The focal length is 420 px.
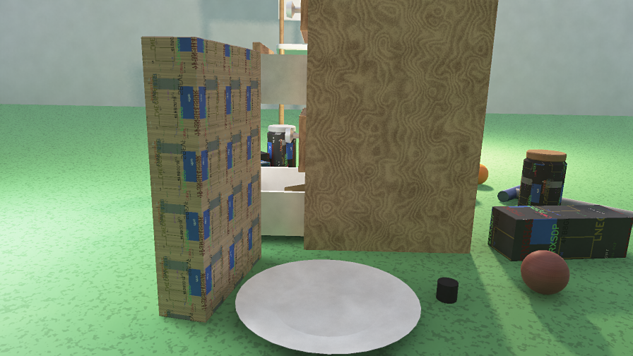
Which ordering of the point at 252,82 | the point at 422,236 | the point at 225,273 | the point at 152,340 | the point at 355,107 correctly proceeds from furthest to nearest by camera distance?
the point at 422,236, the point at 355,107, the point at 252,82, the point at 225,273, the point at 152,340

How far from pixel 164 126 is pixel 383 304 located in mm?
320

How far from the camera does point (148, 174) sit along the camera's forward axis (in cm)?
118.6

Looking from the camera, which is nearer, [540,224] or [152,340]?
[152,340]

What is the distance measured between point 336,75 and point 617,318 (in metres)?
0.470

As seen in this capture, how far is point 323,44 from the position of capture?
0.609 metres

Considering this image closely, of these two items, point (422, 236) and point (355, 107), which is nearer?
point (355, 107)

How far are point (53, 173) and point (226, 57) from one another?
0.944 meters

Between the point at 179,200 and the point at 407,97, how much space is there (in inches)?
14.32

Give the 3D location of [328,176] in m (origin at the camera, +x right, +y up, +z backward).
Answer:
(0.019, 0.003, -0.652)

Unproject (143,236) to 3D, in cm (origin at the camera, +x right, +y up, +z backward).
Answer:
(-29.4, -10.0, -71.7)

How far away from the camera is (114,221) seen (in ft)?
2.593

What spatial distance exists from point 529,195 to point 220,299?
2.163 ft

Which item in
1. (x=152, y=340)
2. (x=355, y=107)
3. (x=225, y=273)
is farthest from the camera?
(x=355, y=107)

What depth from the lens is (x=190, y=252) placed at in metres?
0.452

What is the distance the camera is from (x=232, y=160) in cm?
50.8

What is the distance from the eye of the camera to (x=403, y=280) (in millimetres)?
583

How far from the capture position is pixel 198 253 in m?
0.451

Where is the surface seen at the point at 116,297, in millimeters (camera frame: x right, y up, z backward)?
(-246, -147, -519)

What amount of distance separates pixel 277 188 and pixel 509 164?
96.5cm

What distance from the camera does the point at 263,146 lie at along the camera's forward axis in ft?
5.694

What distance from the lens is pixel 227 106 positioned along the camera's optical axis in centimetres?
48.3
